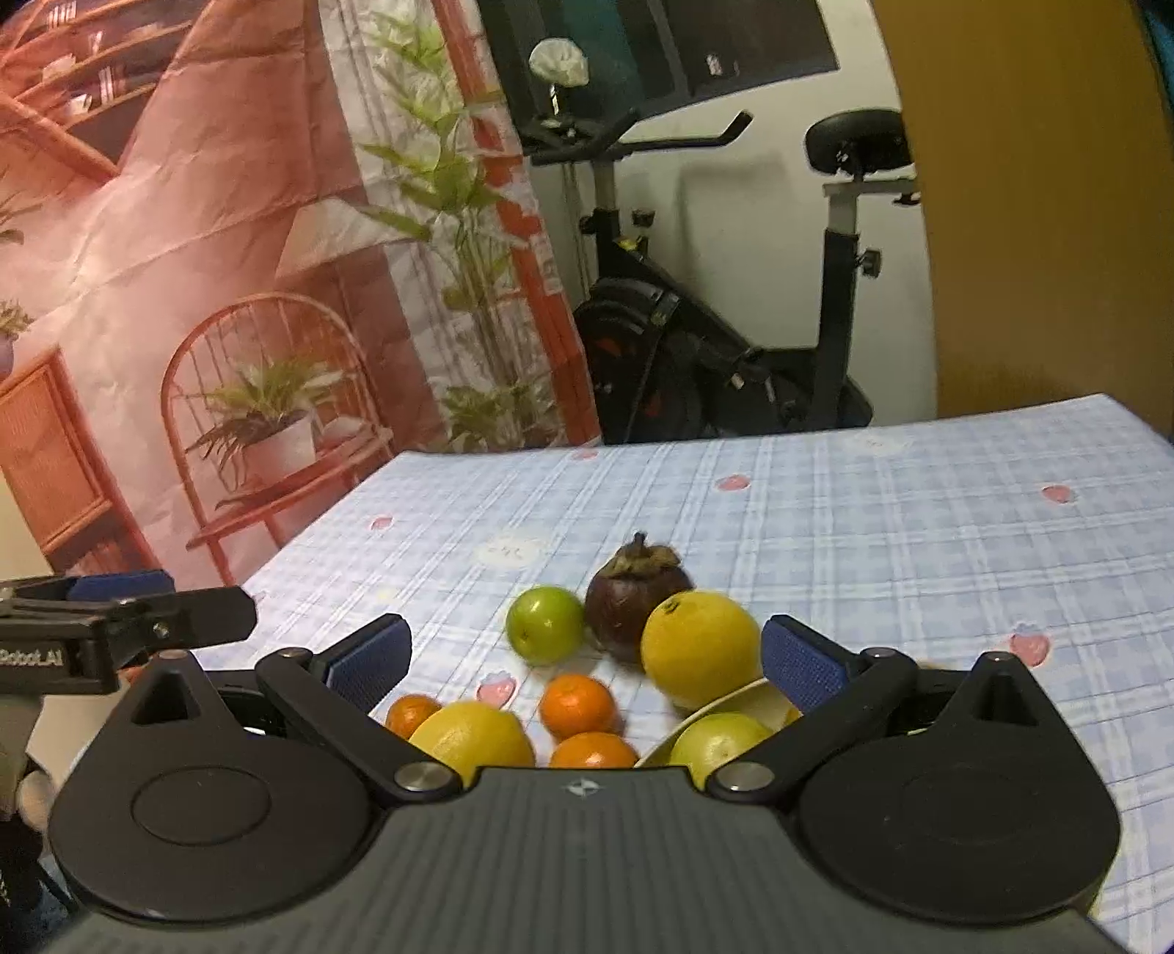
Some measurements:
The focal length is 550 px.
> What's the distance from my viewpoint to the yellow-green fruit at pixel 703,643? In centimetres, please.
Approximately 21.0 cm.
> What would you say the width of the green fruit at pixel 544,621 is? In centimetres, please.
Approximately 4.1 cm.
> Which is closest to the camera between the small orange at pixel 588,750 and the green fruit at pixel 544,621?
The small orange.
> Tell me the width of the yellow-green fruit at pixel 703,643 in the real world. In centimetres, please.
Approximately 5.1 cm.
